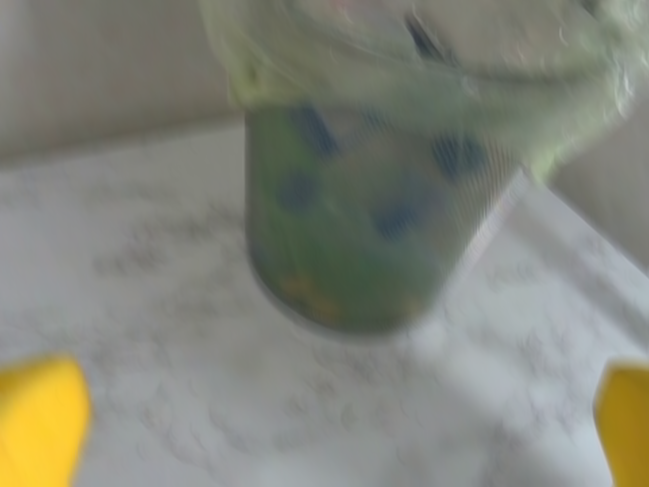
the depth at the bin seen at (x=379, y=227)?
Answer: 14.7 inches
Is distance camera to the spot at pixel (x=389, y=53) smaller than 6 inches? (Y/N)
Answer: N
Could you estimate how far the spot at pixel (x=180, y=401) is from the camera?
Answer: 16.4 inches
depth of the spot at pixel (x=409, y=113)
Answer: 11.2 inches
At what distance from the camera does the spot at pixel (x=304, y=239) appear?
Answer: 15.9 inches
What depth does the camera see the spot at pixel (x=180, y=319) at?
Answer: 18.3 inches
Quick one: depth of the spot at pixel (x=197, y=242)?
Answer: 20.7 inches
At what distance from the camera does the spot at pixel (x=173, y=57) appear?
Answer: 23.2 inches
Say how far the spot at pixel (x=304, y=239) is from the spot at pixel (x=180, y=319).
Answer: 5.7 inches
